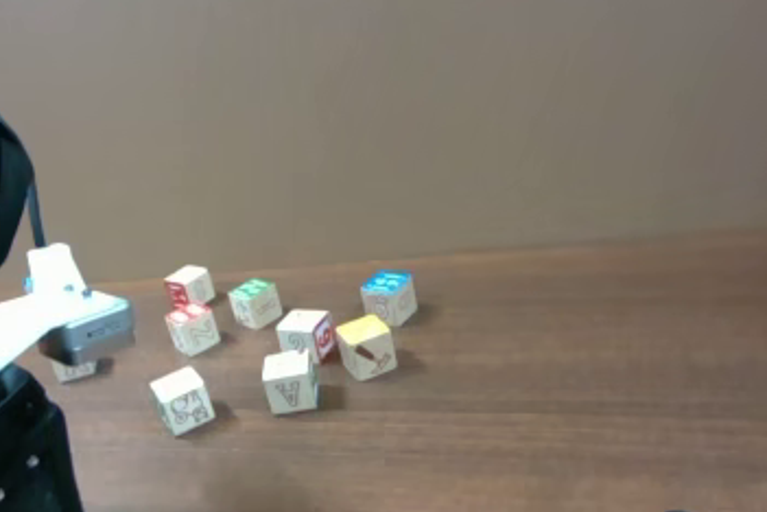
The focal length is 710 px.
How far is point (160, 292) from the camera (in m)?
0.700
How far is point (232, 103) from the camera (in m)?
0.630
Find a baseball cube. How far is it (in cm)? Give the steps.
Pixel: (366, 338)
Edge pixels: (358, 321), (376, 375)
Size in pixels = √((376 - 358)² + (375 - 321)²) = 57 px
True size ≈ 3.8 cm
Depth = focal length · true size / size in pixels = 710 · 3.8 / 57 = 47.3 cm
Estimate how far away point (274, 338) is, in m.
0.560
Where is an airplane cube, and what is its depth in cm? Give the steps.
Pixel: (307, 327)
Edge pixels: (278, 334), (333, 334)
Size in pixels = 333 - 278 = 55 px
True size ≈ 3.9 cm
Depth = focal length · true size / size in pixels = 710 · 3.9 / 55 = 50.3 cm
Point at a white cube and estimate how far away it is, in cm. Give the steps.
Pixel: (180, 392)
Edge pixels: (169, 374), (195, 426)
Size in pixels = √((195 - 169)² + (426 - 374)²) = 58 px
True size ≈ 3.9 cm
Depth = focal length · true size / size in pixels = 710 · 3.9 / 58 = 47.7 cm
